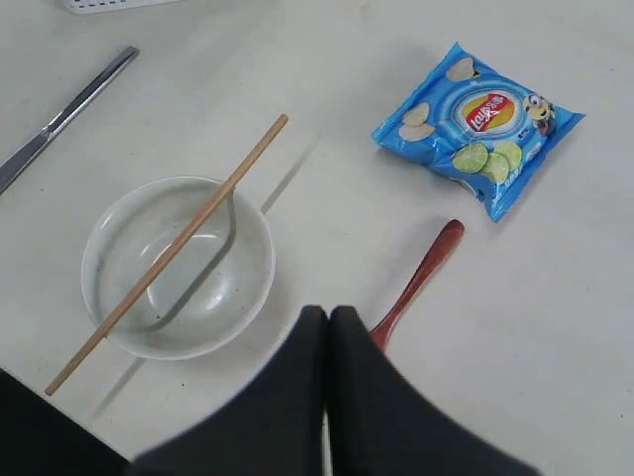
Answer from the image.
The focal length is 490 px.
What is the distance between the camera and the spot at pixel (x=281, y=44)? approx. 46.2 cm
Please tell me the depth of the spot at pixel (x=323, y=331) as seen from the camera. approx. 10.1 cm
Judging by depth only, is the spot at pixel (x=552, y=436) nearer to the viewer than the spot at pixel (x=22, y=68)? yes
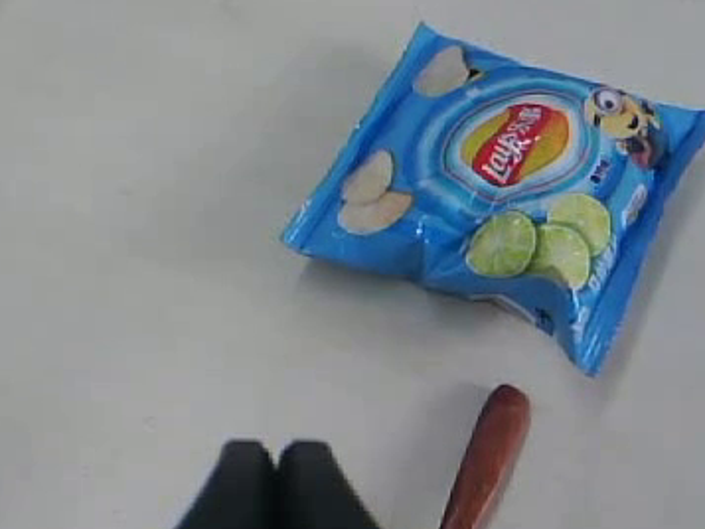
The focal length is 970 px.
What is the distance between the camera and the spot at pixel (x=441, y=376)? approx. 36.7 cm
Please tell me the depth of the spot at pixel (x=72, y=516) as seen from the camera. approx. 33.3 cm
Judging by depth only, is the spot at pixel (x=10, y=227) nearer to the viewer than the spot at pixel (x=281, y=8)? yes
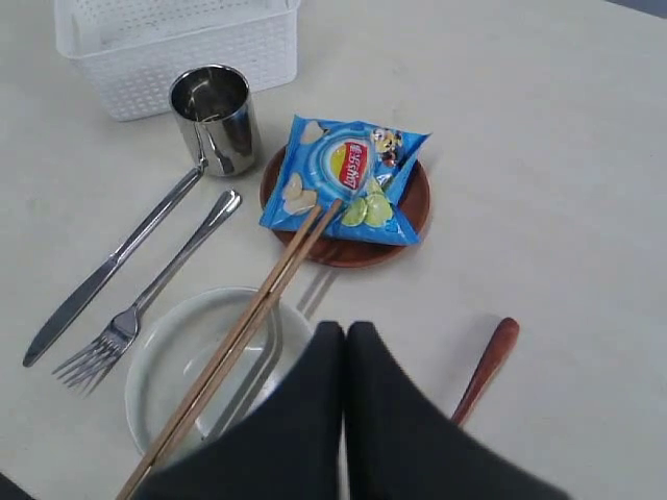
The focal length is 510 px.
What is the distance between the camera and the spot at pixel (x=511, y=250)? approx. 44.0 cm
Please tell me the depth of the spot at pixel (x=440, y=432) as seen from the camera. approx. 7.2 cm
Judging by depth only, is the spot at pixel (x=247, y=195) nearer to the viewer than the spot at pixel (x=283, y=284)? no
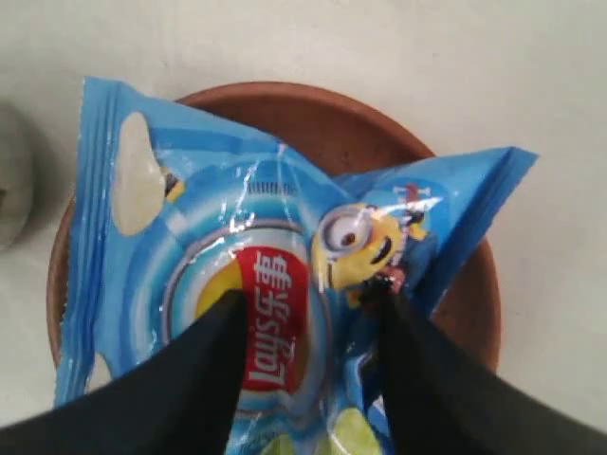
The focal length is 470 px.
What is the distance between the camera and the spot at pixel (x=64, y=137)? approx. 17.7 cm
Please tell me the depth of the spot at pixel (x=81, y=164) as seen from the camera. approx. 13.8 cm
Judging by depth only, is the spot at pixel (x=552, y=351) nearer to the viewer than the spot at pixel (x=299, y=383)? no
